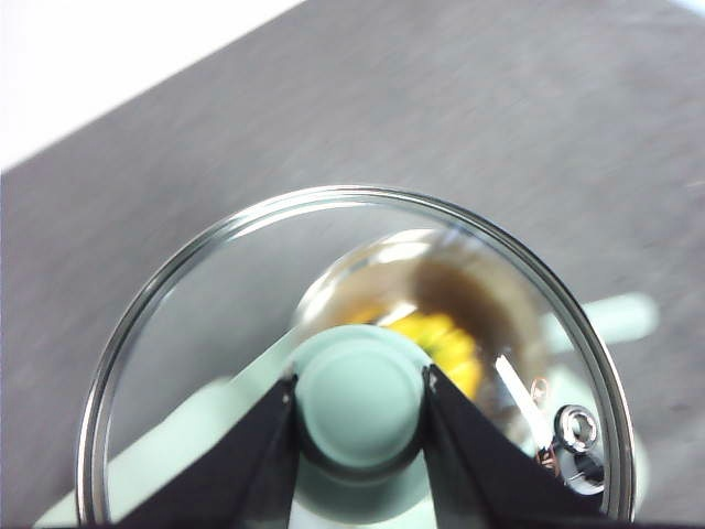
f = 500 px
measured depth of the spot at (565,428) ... 5.5 inches
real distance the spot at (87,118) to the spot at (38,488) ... 15.5 inches
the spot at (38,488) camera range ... 15.3 inches
